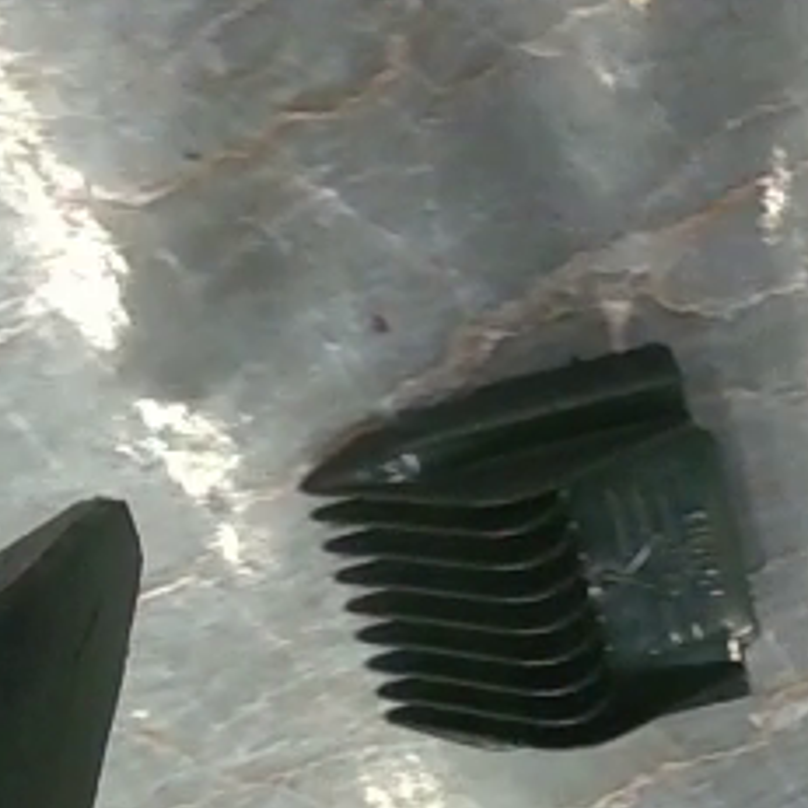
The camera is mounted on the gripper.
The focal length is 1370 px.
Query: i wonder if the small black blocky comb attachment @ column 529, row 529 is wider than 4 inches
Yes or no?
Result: No.
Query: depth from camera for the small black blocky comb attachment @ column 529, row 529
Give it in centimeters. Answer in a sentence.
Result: The camera sees the small black blocky comb attachment @ column 529, row 529 at a depth of 16.7 centimeters.
